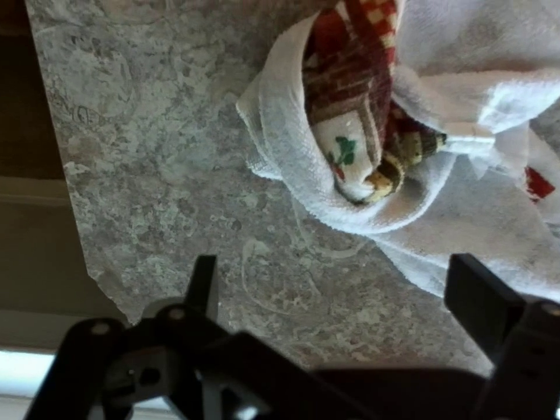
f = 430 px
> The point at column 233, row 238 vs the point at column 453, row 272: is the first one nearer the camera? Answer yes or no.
No
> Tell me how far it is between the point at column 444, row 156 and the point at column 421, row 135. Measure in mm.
20
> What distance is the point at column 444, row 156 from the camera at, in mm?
237
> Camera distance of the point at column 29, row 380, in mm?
525
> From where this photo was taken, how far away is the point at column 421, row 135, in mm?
228
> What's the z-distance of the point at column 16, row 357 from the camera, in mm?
506
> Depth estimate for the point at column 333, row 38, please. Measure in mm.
207
